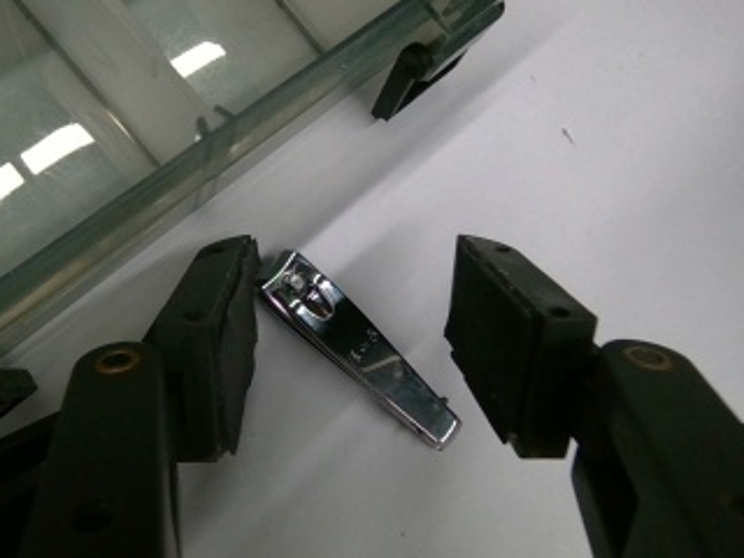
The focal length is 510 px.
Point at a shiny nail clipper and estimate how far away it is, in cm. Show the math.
Pixel: (359, 347)
Edges: (340, 368), (376, 328)
Span in the image = sqrt((376 - 340)**2 + (368 - 328)**2) = 54 px
Physical span ~ 1.1 cm
Distance = focal length * physical span / span in the image = 510 * 1.1 / 54 = 10.4 cm
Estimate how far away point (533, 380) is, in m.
0.074
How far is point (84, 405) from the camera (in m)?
0.060
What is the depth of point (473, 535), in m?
0.116
